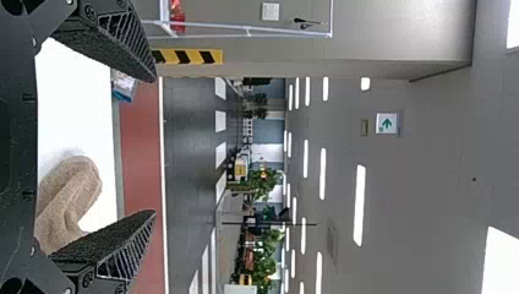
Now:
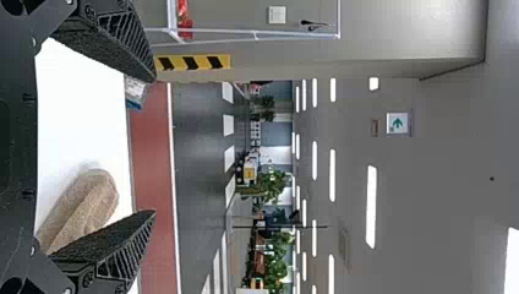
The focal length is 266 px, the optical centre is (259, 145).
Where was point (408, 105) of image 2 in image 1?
[398, 107]
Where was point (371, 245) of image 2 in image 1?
[358, 243]
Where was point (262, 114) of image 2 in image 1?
[255, 111]
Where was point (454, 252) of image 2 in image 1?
[437, 251]
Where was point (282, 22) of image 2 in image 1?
[275, 19]
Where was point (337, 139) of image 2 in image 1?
[328, 138]
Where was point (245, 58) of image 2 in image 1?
[237, 53]
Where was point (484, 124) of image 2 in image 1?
[468, 126]
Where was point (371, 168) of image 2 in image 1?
[360, 167]
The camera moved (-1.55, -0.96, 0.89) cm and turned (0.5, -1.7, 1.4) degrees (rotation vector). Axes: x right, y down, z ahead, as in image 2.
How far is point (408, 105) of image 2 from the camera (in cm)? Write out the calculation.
Same point in image 1: (398, 107)
Lens distortion: small
Without the rotation = (398, 107) rotated by (-0.5, 1.7, -1.4) degrees = (407, 105)
Shift in x = 407 - 408 = -1 px, too small to triangulate
Depth ≈ 301.2 cm
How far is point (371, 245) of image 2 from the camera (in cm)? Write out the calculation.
Same point in image 1: (358, 243)
Lens distortion: small
Without the rotation = (358, 243) rotated by (-0.5, 1.7, -1.4) degrees = (370, 244)
Shift in x = 370 - 371 = -1 px, too small to triangulate
Depth ≈ 412.0 cm
